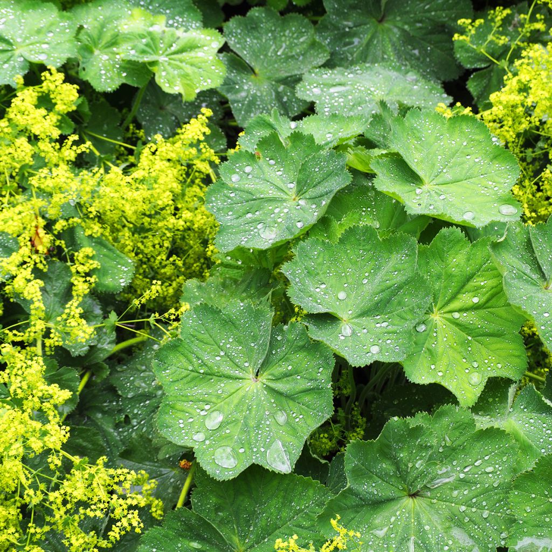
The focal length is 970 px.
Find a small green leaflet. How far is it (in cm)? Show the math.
Pixel: (242, 388)
Endpoints: (157, 355), (323, 420)
Size in pixels = √((323 − 157)² + (420 − 355)²) = 178 px
Physical size ≈ 9.5 cm
Depth = focal length × physical size / size in pixels = 970 × 9.5 / 178 = 51.8 cm
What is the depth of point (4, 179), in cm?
61.3
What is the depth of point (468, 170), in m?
0.56
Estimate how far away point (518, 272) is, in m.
0.53
